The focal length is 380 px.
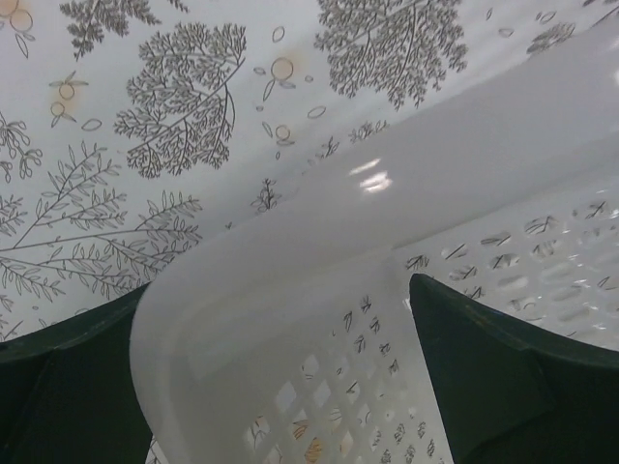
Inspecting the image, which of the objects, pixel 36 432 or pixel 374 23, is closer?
pixel 36 432

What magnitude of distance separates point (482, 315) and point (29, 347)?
0.104 meters

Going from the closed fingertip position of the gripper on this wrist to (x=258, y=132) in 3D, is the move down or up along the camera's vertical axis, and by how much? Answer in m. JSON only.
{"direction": "up", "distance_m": 0.062}

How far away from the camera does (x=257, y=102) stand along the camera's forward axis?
16.0 centimetres

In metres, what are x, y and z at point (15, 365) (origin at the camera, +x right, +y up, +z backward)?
(-0.046, -0.021, -0.061)

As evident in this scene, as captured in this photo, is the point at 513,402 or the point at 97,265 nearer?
the point at 513,402

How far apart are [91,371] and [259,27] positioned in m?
0.139

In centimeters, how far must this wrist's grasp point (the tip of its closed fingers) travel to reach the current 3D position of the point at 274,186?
4.4

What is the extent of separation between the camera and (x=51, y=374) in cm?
6.9

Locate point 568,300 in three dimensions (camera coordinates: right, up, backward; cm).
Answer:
(11.8, -2.9, -16.6)

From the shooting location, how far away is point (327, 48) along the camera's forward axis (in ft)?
0.507

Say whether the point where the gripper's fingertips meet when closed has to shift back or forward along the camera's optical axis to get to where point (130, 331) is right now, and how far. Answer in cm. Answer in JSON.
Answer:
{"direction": "back", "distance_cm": 4.8}

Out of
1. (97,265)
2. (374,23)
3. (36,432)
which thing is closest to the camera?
(36,432)

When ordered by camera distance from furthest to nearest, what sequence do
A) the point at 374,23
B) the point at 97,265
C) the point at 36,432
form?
the point at 97,265
the point at 374,23
the point at 36,432

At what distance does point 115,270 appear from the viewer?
0.178 meters

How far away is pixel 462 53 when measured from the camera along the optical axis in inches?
5.95

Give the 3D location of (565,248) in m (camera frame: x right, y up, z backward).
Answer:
(0.114, -0.006, -0.162)

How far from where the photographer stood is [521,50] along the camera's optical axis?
15.0 cm

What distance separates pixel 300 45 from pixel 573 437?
0.152 m

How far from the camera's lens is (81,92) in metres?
0.164

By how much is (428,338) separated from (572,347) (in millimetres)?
54

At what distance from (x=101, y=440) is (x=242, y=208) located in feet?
0.339

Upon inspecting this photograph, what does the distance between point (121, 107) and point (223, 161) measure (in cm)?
5.1

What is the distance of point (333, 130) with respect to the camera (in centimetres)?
16.0

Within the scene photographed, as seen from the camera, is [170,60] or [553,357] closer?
[553,357]

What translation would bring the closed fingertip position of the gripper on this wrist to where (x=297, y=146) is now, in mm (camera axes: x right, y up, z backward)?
(-1, 56, -13)

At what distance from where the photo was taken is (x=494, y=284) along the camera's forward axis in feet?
0.548
